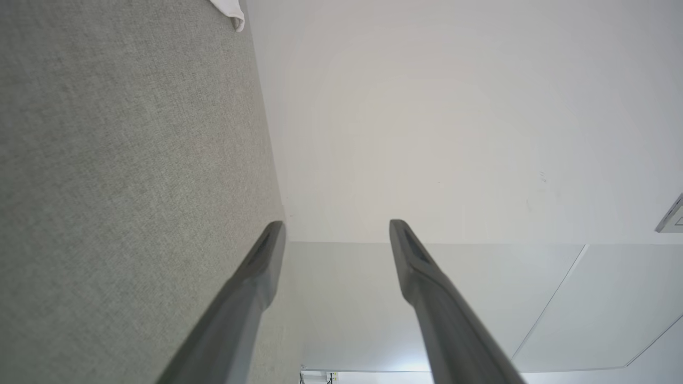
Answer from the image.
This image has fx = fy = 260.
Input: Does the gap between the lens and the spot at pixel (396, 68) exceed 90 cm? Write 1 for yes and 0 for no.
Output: 0
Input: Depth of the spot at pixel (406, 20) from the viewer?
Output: 49.7 cm.
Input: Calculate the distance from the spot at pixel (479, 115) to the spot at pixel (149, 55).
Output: 62.9 cm.
